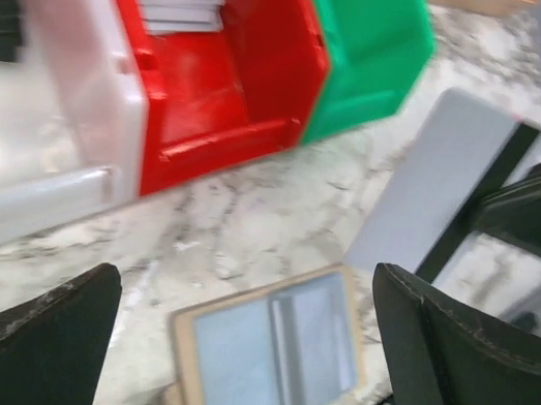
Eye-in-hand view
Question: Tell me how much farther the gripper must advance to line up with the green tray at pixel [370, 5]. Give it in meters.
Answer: 0.270

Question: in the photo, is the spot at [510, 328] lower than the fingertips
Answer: yes

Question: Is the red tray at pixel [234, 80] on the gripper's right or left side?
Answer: left

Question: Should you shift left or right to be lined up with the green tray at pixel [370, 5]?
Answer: right

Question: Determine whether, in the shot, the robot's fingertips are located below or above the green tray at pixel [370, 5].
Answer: below

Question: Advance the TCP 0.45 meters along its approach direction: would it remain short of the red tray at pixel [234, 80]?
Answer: no

